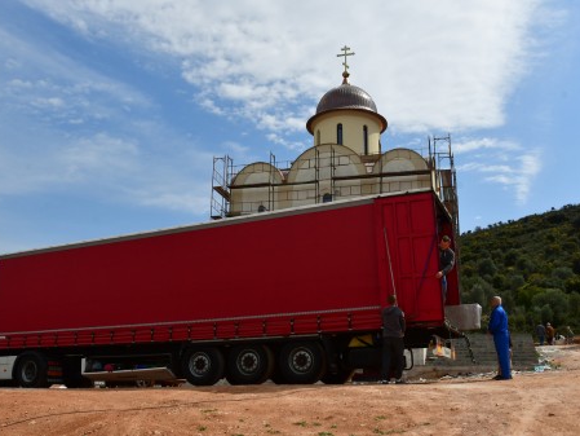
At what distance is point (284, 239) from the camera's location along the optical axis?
14527 mm

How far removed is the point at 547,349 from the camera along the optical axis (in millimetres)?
29898

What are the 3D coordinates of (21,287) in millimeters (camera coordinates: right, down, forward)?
(-7591, 1971, 17959)

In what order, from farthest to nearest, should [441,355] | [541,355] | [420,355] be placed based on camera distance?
[541,355] → [420,355] → [441,355]

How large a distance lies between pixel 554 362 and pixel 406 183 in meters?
11.6

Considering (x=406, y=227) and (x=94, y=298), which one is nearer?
(x=406, y=227)

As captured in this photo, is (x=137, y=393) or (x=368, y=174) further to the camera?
(x=368, y=174)

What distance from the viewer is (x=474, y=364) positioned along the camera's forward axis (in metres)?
21.1

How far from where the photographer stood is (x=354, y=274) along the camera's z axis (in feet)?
44.5

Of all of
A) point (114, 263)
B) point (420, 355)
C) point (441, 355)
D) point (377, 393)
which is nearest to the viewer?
point (377, 393)

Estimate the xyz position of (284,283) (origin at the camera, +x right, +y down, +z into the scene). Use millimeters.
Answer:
(-116, 1460, 14269)

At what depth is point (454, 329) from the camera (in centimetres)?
1331

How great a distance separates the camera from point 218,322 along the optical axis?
48.4 ft

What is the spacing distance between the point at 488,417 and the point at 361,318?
5.10 m

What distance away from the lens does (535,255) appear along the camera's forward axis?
258ft

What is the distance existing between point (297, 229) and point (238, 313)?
234cm

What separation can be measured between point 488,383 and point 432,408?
3266 millimetres

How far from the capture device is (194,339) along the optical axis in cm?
1496

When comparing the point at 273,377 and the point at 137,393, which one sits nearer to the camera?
the point at 137,393

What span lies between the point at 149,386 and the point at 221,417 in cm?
858

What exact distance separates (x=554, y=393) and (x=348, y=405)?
10.5ft

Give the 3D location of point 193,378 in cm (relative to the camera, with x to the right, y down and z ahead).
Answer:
(-227, 375, 1502)

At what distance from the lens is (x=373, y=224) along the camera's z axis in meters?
13.6
